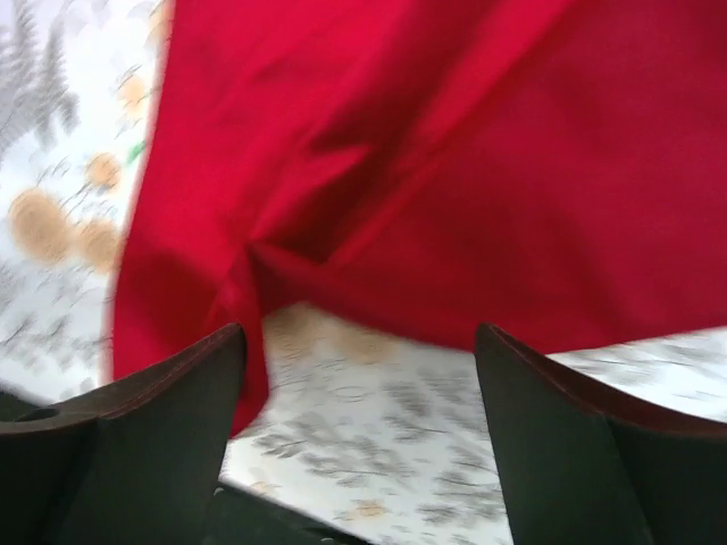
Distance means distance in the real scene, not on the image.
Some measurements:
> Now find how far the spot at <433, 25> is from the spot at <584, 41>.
~2.1 inches
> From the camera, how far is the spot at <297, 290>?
I'd estimate 8.2 inches.
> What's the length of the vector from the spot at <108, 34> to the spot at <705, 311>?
It's about 10.9 inches.
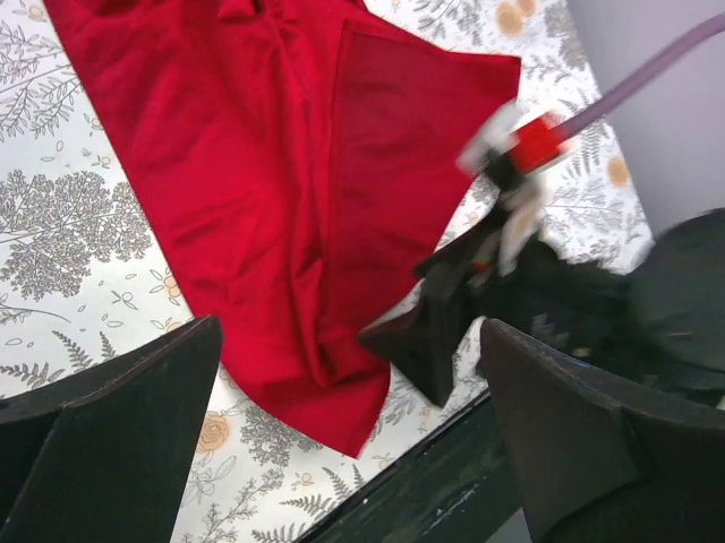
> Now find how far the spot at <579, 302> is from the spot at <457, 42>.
~14.1 inches
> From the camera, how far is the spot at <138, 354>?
I'd estimate 4.2 inches.
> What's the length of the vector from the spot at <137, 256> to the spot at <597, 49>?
It's about 24.2 inches.
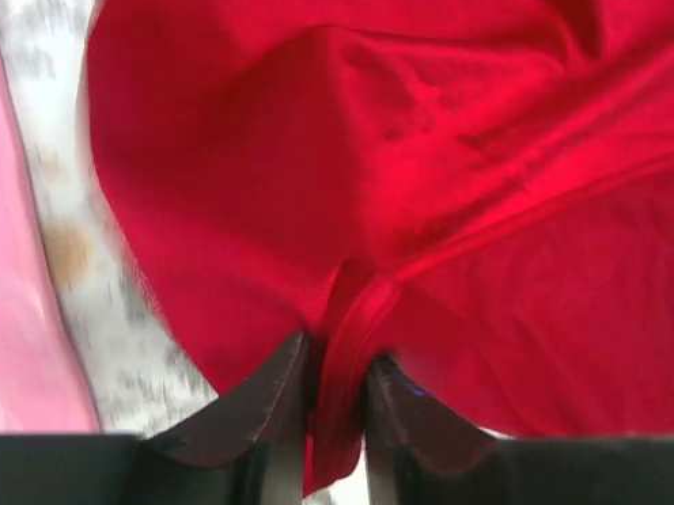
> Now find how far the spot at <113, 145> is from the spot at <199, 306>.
~3.1 inches
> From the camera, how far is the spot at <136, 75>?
I'd estimate 9.1 inches.
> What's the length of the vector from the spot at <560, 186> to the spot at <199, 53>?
It's about 7.2 inches.
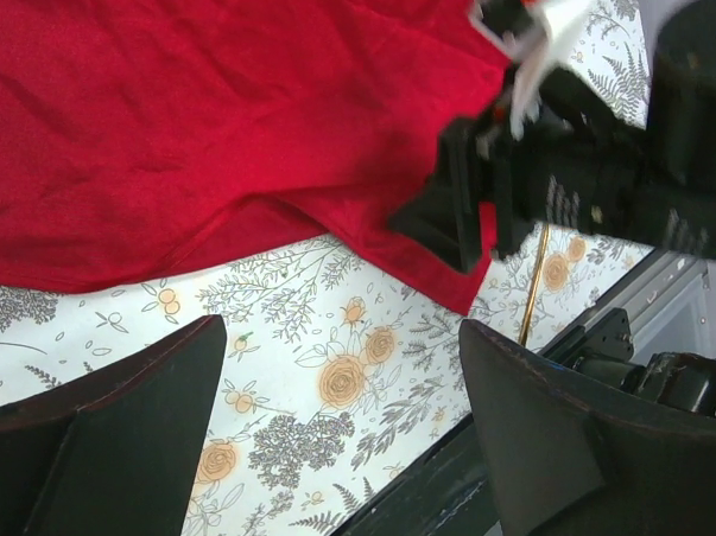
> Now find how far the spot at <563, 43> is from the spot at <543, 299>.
~12.1 inches
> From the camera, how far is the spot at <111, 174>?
I'd estimate 10.2 inches.
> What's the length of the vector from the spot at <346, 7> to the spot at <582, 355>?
It's about 16.3 inches.
